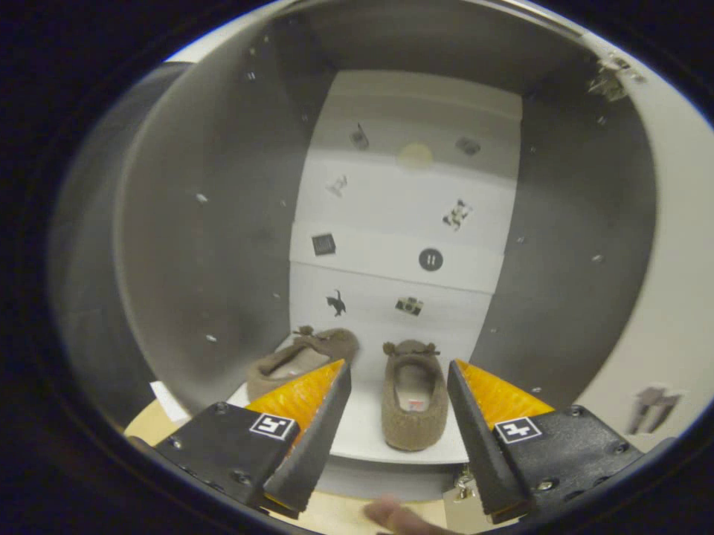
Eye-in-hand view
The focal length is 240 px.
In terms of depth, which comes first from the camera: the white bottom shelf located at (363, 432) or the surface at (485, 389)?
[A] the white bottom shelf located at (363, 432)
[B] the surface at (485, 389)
B
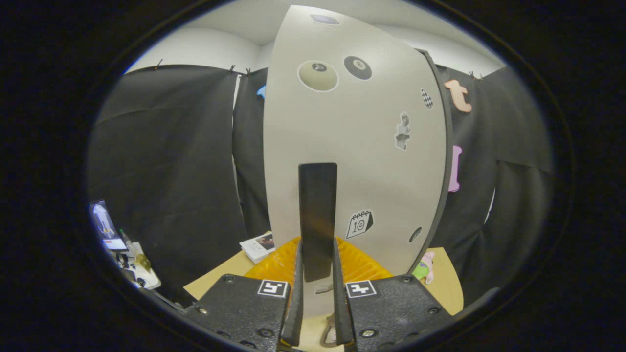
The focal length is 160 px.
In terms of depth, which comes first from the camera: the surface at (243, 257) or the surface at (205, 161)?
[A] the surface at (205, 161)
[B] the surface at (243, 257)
B
